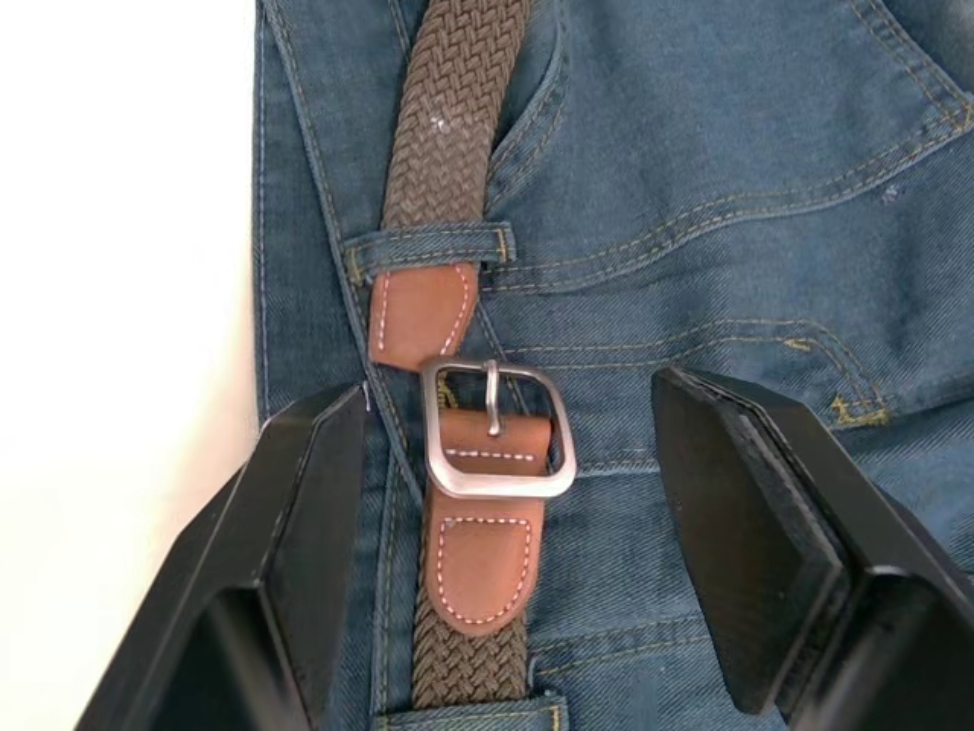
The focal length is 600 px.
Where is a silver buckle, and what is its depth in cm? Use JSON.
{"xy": [458, 483], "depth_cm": 13.5}
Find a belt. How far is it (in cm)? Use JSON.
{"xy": [492, 483], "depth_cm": 13.6}
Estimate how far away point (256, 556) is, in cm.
6.0
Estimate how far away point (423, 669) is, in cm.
13.8
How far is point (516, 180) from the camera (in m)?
0.183
